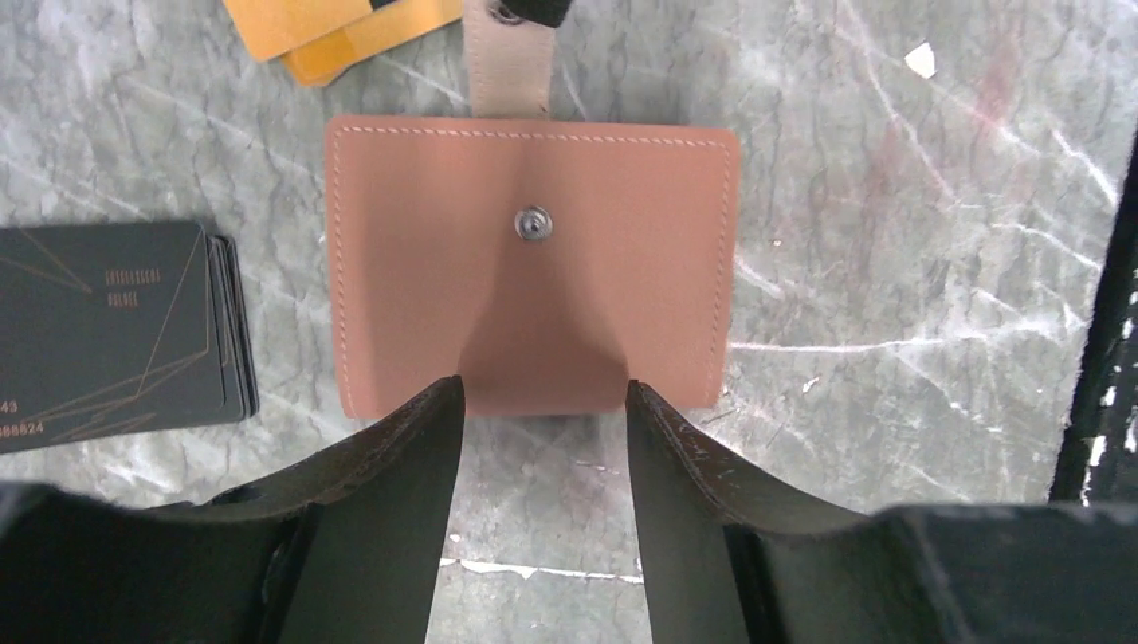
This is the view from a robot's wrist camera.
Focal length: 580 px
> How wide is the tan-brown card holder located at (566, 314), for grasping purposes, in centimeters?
Approx. 11 cm
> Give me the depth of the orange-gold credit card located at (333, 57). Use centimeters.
Approx. 16 cm
